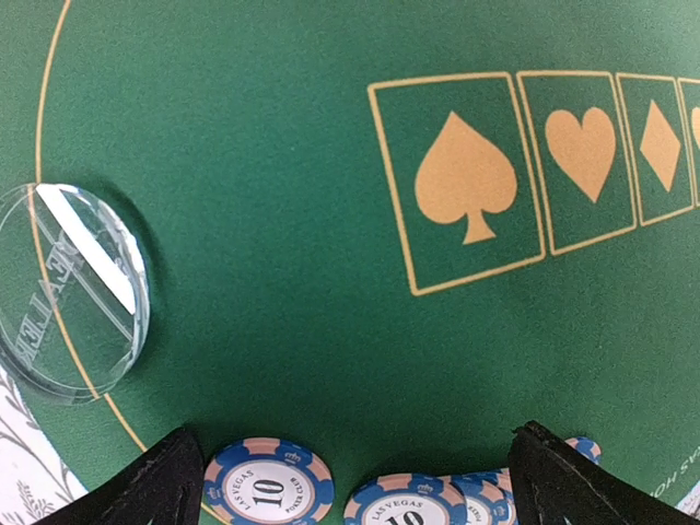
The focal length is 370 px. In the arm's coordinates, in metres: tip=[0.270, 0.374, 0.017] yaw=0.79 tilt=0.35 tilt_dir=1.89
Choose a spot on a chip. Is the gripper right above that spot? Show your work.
Chip: at (264, 480)
Spot straight below the gripper: (353, 439)
Error right in the image: about -0.027 m
Error up in the image: about -0.010 m
Image right, in the arm's axes = (cos(yaw), sin(yaw)) = (cos(0.79), sin(0.79)) = (0.704, 0.710)
Image up, in the arm's axes = (-sin(yaw), cos(yaw)) = (-0.710, 0.704)
Move = error right * image right + error up * image up = -0.027 * (0.704, 0.710) + (-0.010) * (-0.710, 0.704) = (-0.012, -0.026) m
New position = tip + move = (0.270, 0.374) + (-0.012, -0.026) = (0.258, 0.348) m
Distance to move = sqrt((-0.012)^2 + (-0.026)^2) = 0.029 m
Lined up (within 0.02 m)? 0.029 >= 0.02, so no
